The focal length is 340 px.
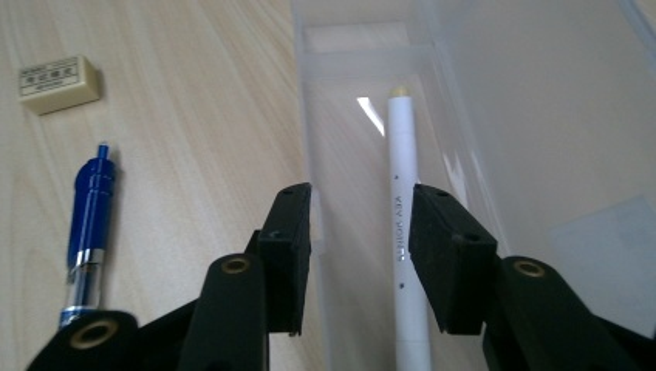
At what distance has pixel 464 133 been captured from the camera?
0.559 ft

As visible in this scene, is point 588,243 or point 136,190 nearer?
point 588,243

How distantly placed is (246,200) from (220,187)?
0.048ft

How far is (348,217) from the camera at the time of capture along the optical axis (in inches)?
6.14

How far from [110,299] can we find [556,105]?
18.6 cm

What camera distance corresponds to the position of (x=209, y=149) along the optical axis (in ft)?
0.553

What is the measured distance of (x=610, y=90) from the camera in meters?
0.094

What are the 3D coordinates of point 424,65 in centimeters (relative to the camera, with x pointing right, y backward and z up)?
(5.6, -19.2, 7.0)

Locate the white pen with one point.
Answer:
(406, 232)

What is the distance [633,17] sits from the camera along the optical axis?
0.087 meters

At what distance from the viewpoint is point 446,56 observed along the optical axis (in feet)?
0.561

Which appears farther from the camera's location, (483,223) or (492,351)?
(483,223)

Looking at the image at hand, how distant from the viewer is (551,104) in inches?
4.47

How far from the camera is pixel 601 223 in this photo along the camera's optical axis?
0.098 meters

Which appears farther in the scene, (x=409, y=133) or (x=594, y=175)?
(x=409, y=133)

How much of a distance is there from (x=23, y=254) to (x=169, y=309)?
0.071 meters

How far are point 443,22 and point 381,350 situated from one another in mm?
159

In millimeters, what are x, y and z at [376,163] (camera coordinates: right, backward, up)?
(25, -167, 12)
